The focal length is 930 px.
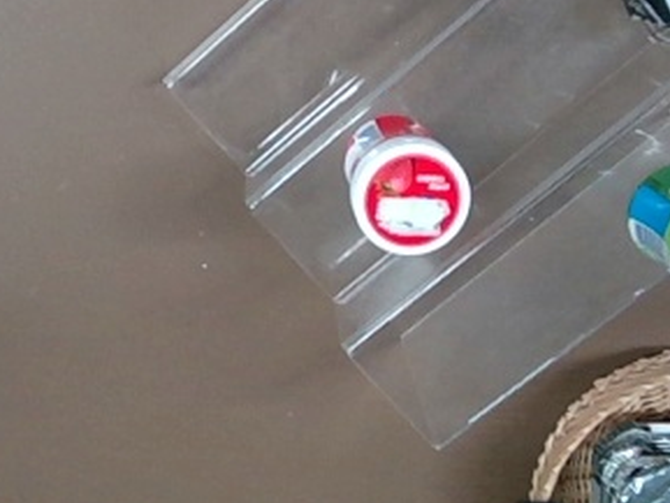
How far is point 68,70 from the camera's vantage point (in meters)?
0.546

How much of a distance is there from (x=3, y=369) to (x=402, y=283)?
0.276 metres

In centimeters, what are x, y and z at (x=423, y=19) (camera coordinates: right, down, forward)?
(5.3, -14.0, 54.8)

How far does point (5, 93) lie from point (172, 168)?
11.0cm

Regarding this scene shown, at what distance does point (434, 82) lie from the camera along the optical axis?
0.562 metres

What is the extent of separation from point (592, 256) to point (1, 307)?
1.213 ft

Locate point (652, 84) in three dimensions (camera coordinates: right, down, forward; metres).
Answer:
(0.191, -0.101, 0.554)

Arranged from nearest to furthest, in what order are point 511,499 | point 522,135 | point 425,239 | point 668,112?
point 425,239 → point 668,112 → point 522,135 → point 511,499

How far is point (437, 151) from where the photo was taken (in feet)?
1.239

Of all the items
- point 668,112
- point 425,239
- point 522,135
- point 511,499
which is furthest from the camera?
point 511,499

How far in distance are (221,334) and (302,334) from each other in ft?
0.175

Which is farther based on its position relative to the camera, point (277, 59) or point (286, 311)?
point (286, 311)

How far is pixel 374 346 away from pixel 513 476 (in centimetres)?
15.3

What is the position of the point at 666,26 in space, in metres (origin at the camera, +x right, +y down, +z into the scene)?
(0.159, -0.108, 0.439)

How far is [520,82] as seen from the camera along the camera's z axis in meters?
0.567

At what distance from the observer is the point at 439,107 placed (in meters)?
0.569

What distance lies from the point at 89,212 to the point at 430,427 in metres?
0.247

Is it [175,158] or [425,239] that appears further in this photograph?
[175,158]

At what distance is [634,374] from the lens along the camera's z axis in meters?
0.613

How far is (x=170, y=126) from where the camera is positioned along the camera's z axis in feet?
1.840

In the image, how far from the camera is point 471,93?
0.567 meters

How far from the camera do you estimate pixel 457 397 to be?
0.535m

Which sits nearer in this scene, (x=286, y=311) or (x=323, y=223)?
(x=323, y=223)
